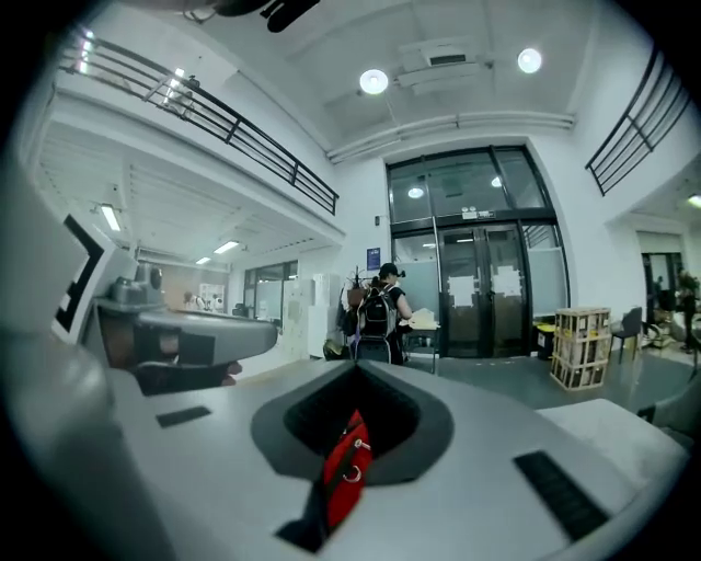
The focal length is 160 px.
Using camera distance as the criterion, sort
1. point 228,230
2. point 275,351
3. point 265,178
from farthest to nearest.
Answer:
1. point 275,351
2. point 228,230
3. point 265,178

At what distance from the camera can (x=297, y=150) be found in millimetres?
2747

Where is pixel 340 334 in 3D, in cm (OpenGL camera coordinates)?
(-33.6, -108.4, -310.0)

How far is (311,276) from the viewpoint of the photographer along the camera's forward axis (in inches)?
150.34

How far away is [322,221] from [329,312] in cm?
169.8

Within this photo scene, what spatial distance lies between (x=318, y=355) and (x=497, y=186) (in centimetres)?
493.6

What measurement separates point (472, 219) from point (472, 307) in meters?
1.635

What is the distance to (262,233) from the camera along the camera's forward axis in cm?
342.4

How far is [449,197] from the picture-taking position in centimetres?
294.2

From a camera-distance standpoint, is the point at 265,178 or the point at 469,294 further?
the point at 469,294

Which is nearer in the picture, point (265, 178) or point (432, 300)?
point (265, 178)

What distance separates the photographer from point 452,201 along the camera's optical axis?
2904mm

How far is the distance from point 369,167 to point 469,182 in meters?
2.279

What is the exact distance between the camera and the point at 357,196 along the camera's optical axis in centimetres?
355.4

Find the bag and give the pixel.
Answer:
(345, 470)

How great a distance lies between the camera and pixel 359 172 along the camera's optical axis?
361.6cm

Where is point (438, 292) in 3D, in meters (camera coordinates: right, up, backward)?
(1.496, -0.239, -2.856)

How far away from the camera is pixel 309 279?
3320 millimetres
